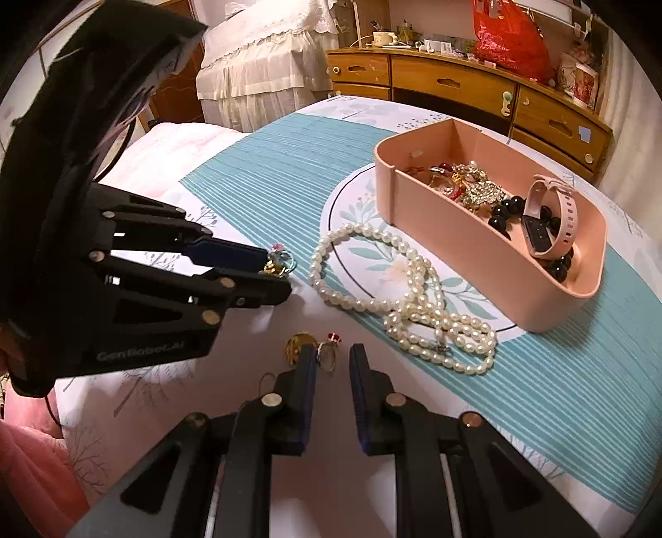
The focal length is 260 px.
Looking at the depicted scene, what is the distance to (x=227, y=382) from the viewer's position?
130 millimetres

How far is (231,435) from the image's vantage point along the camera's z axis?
0.203ft

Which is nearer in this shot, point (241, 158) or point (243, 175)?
point (243, 175)

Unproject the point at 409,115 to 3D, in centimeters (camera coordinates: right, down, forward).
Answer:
(11.8, -25.7, 30.8)

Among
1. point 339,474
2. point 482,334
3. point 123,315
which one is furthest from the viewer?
point 482,334

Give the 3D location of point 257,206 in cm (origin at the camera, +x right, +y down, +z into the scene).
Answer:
(-6.8, -7.2, 21.7)

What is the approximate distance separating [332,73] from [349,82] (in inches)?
4.32

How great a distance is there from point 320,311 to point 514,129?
90.8 cm

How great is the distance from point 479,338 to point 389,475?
0.086m

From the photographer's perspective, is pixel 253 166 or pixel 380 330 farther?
pixel 253 166

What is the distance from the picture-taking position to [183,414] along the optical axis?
4.73 inches

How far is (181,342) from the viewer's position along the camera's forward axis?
76 mm

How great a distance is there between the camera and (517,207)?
161 mm

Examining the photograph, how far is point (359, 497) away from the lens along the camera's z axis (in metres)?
0.089

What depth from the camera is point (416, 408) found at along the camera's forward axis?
69mm

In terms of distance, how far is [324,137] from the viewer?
0.284 metres

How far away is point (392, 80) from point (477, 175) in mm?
897
